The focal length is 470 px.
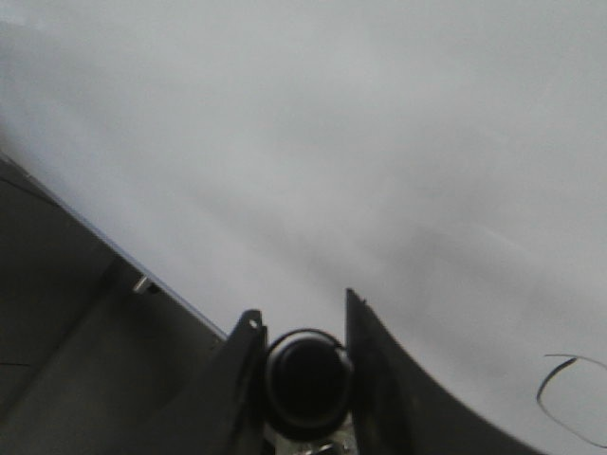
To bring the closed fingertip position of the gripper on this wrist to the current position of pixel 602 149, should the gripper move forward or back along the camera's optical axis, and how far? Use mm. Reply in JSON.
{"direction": "forward", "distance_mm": 59}

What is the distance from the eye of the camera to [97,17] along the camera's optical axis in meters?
0.346

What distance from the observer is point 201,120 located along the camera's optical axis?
331mm

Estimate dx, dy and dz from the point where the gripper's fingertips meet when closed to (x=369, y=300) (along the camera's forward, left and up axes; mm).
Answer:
(198, -43, -24)

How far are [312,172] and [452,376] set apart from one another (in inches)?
6.24

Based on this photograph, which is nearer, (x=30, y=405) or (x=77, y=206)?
(x=77, y=206)

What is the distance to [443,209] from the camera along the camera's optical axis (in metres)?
0.230

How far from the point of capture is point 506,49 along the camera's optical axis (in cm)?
18.1

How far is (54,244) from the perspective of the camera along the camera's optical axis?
107.5 cm

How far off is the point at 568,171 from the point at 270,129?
0.527 feet

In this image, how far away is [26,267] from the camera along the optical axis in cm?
102.6

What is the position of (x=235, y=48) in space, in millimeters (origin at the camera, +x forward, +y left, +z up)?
(264, 36, 94)

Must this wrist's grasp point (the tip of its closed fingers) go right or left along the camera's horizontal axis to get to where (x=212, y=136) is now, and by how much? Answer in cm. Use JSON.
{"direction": "left", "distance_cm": 6.5}

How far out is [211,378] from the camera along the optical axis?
3.23 inches

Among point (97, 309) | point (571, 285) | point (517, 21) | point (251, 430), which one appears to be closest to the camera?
point (251, 430)

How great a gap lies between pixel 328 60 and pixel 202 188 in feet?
0.636

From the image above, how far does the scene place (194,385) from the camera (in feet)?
0.265

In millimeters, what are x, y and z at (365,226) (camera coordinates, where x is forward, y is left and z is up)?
(273, -38, -6)

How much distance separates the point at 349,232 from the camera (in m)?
0.287

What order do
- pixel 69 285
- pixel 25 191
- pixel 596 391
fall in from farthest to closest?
pixel 69 285 > pixel 25 191 > pixel 596 391

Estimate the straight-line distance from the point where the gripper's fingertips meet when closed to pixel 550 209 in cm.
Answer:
13.5

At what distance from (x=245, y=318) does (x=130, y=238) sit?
0.527m

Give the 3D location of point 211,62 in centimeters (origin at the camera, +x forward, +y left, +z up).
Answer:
(28.6, 5.4, 9.4)

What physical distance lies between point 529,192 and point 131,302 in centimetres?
124.1

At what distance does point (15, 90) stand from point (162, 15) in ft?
1.183

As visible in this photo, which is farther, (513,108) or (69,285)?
(69,285)

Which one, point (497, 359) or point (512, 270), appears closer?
point (512, 270)
